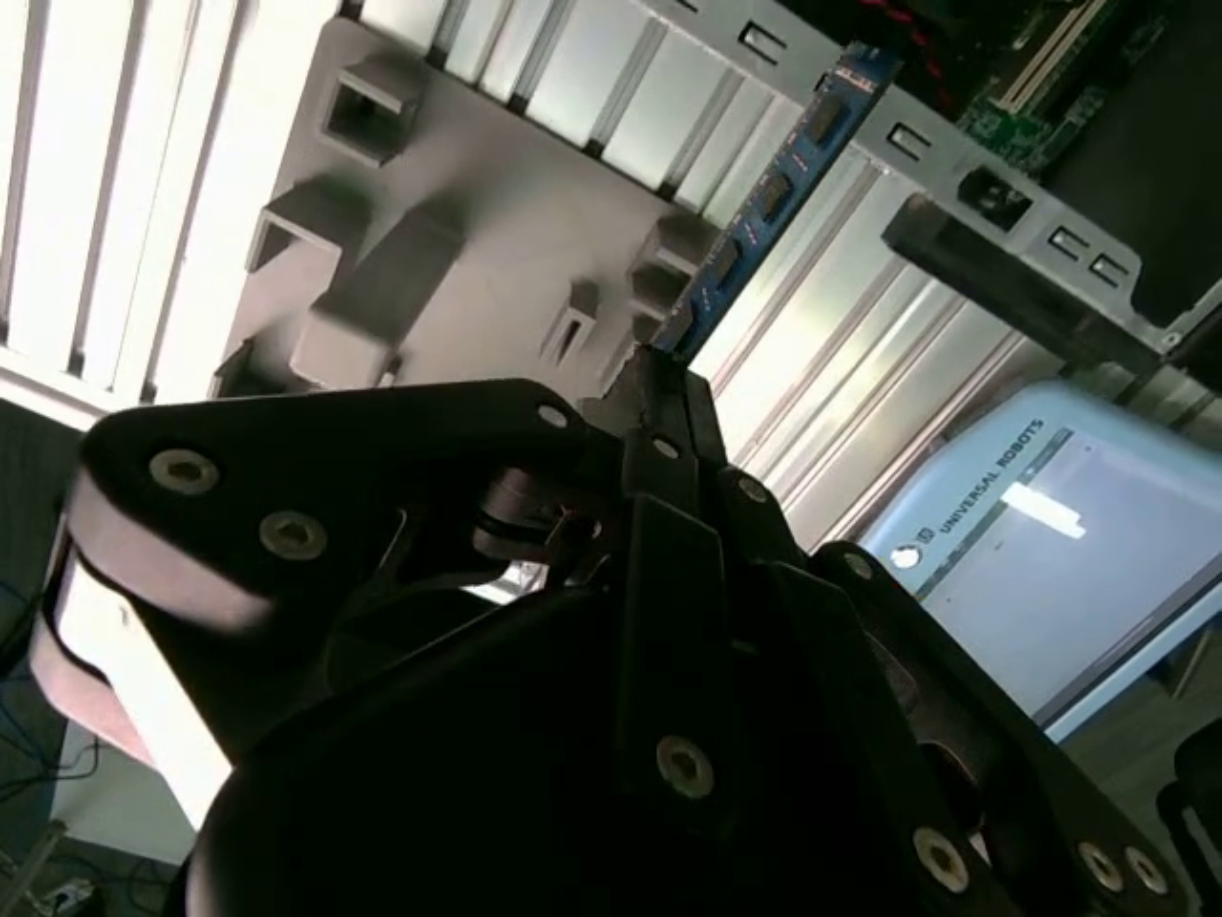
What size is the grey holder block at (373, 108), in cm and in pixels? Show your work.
Actual size ~ 4.0 cm
Edges: (328, 93), (414, 122)
Apparent size = sqrt((414 - 328)**2 + (122 - 93)**2) = 91 px
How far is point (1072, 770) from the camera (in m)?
0.10
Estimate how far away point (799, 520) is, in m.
0.46
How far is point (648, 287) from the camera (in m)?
0.35
